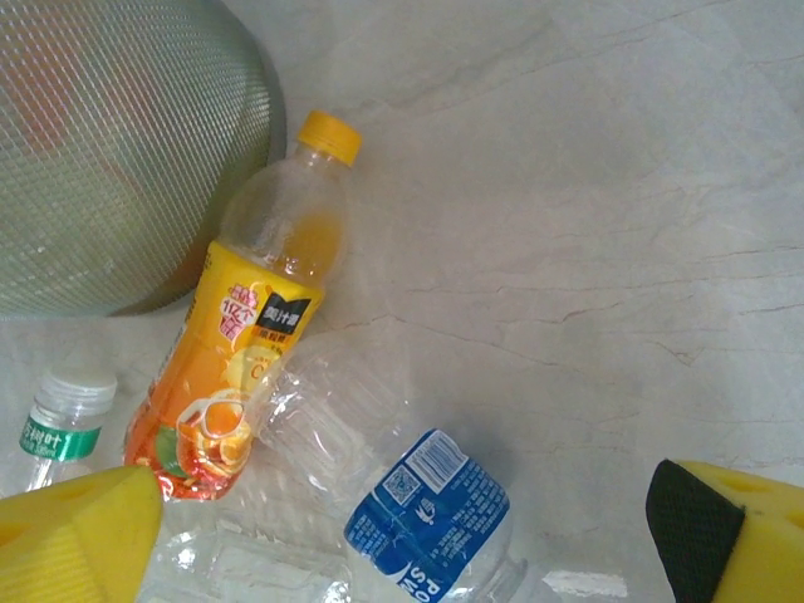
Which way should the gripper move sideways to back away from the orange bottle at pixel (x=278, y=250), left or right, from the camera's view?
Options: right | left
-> right
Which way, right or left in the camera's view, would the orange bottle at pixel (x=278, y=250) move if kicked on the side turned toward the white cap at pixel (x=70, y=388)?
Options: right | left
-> right
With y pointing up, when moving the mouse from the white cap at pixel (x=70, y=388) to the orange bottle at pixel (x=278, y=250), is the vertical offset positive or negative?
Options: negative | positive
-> positive
